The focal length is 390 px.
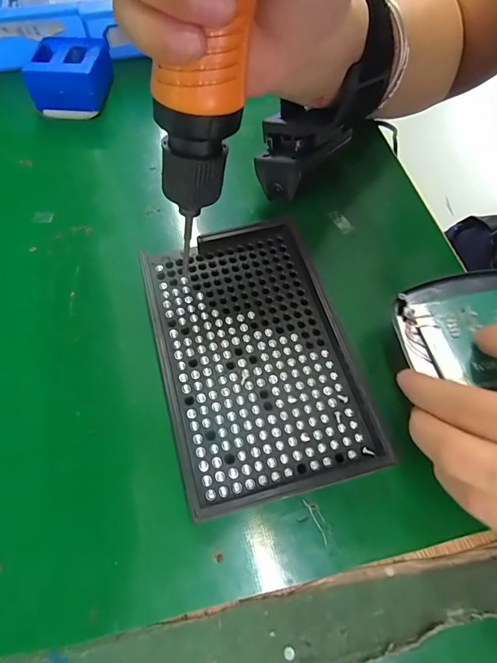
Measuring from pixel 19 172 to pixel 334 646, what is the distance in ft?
1.045

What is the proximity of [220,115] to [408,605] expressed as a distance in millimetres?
207

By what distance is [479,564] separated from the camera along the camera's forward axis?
18.6 cm

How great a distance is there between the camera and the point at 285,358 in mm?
199

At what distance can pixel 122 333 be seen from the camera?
0.710ft

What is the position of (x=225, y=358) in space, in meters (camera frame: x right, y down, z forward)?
(-0.013, 0.012, 0.197)

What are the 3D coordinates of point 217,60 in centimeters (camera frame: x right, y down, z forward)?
(-1.0, -8.8, 11.8)

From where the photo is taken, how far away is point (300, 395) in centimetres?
19.3

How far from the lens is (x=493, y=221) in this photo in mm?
384

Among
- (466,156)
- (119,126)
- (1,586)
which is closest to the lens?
(1,586)

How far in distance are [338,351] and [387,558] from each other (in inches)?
3.64

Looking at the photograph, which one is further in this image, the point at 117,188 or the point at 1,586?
the point at 117,188

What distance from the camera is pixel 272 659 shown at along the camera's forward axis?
0.166 m

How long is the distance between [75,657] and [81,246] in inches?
7.93

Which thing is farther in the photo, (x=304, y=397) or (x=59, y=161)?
(x=59, y=161)

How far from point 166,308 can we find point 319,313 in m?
0.082

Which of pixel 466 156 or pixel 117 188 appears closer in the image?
pixel 117 188

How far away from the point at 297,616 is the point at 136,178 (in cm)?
25.8

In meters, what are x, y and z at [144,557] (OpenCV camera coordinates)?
(-0.047, 0.098, 0.176)

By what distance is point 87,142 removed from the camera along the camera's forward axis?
26.8cm

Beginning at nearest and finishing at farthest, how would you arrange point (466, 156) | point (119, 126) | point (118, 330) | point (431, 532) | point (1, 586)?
point (1, 586)
point (431, 532)
point (118, 330)
point (119, 126)
point (466, 156)

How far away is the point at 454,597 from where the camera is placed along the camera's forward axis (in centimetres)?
17.9

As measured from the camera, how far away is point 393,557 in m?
0.186
